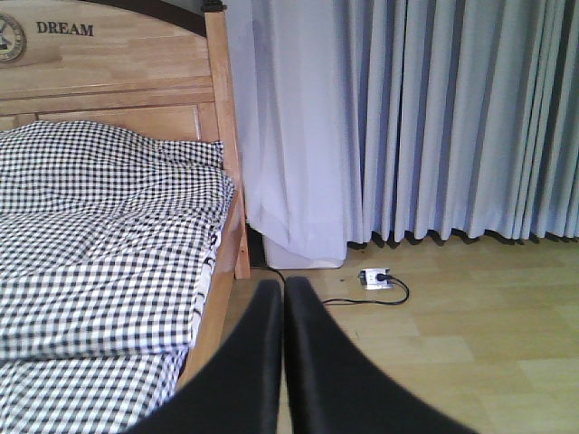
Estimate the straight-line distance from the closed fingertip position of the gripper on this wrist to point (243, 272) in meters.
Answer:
1.708

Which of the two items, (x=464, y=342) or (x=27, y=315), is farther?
(x=464, y=342)

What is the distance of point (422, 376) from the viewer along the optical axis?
1.310 m

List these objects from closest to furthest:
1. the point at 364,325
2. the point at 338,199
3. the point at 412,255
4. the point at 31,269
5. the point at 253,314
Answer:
the point at 253,314
the point at 31,269
the point at 364,325
the point at 338,199
the point at 412,255

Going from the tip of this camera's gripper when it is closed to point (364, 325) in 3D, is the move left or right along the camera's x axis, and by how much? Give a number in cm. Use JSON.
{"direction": "right", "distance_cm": 28.2}

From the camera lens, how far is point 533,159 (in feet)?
5.925

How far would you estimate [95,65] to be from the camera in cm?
151.2

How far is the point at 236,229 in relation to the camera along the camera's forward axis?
1.556m

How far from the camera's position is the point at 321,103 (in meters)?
1.649

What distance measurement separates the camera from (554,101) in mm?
1749

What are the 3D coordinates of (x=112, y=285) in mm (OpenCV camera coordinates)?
(-308, 163, 830)

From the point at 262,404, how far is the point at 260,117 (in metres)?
1.661

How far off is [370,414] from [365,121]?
69.87 inches

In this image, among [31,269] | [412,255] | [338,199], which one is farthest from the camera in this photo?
[412,255]

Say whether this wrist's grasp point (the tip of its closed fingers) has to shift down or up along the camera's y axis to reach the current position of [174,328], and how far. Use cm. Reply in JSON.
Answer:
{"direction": "down", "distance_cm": 19.6}

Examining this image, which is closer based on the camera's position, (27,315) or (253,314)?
(253,314)

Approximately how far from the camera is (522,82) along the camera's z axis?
5.714 ft

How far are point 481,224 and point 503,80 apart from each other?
60.1 cm

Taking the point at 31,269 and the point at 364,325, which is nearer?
the point at 31,269

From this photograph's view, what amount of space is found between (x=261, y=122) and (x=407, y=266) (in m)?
0.834

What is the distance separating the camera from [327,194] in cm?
173.2

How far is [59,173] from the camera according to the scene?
53.83 inches

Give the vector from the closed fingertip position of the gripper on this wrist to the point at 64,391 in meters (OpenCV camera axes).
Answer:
(-0.332, 0.271, 0.578)

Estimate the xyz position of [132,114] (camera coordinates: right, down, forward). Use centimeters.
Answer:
(-51.4, -28.7, 157.0)

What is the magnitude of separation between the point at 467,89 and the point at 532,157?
392mm

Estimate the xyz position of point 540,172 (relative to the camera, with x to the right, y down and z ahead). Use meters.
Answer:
(1.055, -0.100, 1.845)

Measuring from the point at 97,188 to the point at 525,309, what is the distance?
4.804 feet
